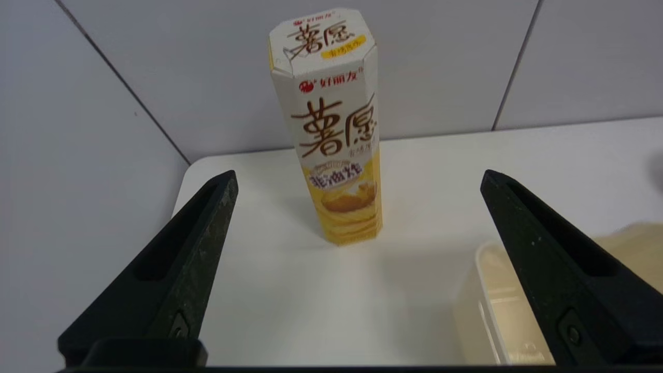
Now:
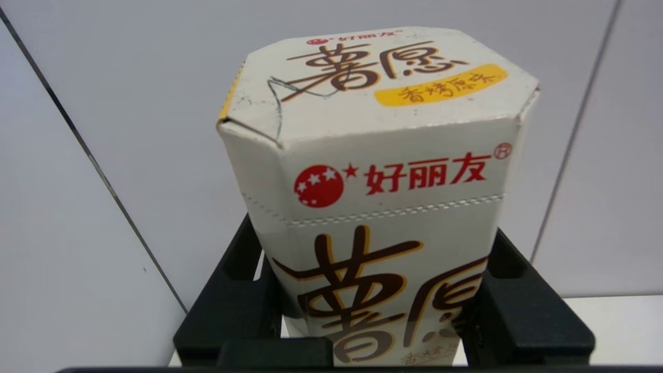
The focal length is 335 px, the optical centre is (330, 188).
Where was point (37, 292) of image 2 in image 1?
[32, 120]
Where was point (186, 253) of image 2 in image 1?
[172, 95]
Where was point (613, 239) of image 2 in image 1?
[596, 61]
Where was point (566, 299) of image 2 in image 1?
[541, 129]
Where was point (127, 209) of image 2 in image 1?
[101, 45]
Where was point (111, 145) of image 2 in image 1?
out of view
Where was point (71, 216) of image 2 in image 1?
[41, 47]
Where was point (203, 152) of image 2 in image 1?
out of view
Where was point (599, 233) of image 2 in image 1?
[584, 56]
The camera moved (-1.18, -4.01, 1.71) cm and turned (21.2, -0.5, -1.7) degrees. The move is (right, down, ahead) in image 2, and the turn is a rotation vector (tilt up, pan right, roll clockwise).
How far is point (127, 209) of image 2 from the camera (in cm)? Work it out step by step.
Same point in image 1: (101, 45)
Lens distortion: small
With the camera's turn undone = (101, 45) rotated by (-21.2, 0.5, 1.7) degrees = (126, 171)
Shift in y = 171 - 209 = -38 px
Pixels from centre = 171 - 188 = -17 px
Depth = (focal length * move down - pixels from centre * move ahead) / shift = (335 * (-4.01) - (-17) * 1.71) / (-38) = (-1343.35 - (-29.07)) / (-38) = -1314.28 / (-38) = 34.6 cm
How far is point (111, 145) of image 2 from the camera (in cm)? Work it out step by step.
Same point in image 1: out of view, so can't triangulate
Estimated depth ≈ 29.0 cm
